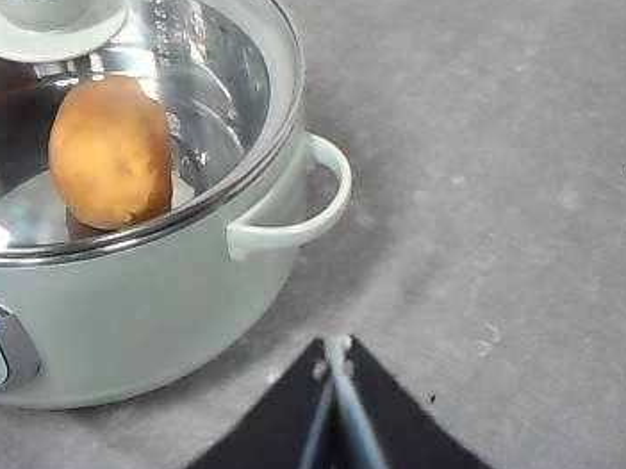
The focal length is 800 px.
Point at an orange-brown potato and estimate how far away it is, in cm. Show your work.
Position in the image: (109, 150)
Endpoints: (49, 152), (170, 152)
Span in pixels = 170 - 49 = 121 px
Actual span ≈ 5.9 cm
Depth = focal length · actual span / span in pixels = 800 · 5.9 / 121 = 39.0 cm
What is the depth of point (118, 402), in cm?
42.1
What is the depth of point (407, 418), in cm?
10.0
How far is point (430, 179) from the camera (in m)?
0.545
